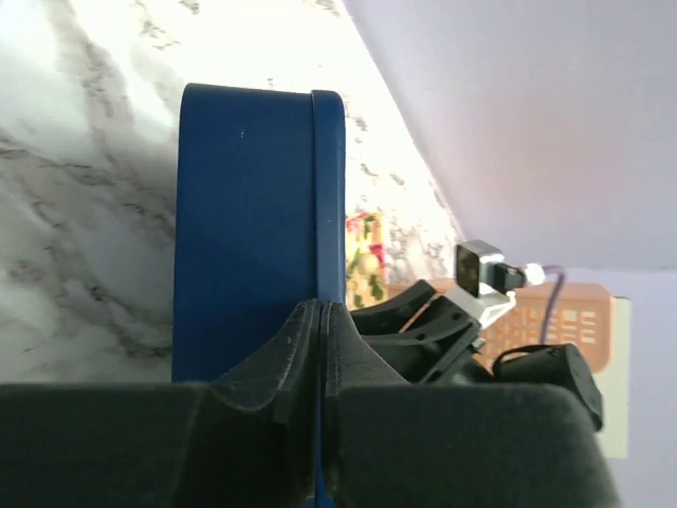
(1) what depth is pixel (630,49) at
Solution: about 0.455 m
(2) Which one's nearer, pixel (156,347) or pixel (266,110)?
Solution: pixel (266,110)
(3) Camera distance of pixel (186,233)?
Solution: about 0.146 m
